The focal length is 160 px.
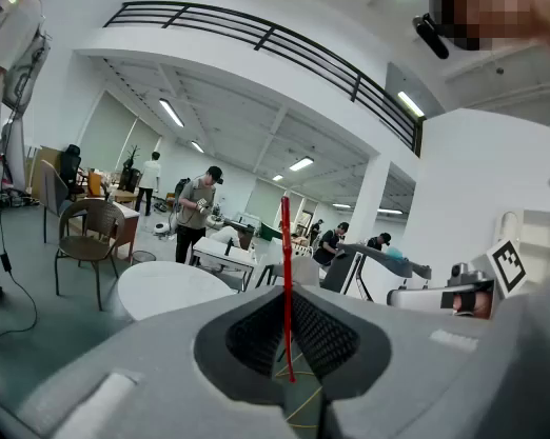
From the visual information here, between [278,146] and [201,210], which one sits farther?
[278,146]

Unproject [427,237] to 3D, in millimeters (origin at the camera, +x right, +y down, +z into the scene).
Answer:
(2223, 310, 1747)

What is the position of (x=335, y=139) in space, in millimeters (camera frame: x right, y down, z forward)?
(1050, -1403, 2441)

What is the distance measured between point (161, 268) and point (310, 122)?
2636 mm

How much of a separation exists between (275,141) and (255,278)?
308.6 cm

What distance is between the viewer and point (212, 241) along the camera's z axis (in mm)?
1924

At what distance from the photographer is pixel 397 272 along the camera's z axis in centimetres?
102.7

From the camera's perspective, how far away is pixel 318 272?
4.581 ft

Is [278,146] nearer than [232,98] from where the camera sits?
No

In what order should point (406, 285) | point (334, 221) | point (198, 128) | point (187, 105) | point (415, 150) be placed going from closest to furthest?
point (406, 285) → point (415, 150) → point (187, 105) → point (198, 128) → point (334, 221)

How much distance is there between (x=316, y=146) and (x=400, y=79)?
3885mm

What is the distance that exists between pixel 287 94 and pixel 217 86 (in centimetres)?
139.5

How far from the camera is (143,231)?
290.5cm

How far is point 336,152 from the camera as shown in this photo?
284.8 cm

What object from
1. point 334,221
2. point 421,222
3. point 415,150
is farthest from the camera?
point 334,221

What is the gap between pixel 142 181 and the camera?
11.207ft

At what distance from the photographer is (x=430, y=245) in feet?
5.485

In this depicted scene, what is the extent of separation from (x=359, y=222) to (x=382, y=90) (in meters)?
2.403

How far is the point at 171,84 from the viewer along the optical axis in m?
1.897

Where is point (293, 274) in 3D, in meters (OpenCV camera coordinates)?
(0.175, 0.539, 1.508)

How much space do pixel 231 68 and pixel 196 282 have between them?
6.949 feet

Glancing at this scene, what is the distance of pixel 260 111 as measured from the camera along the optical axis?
242.2 centimetres
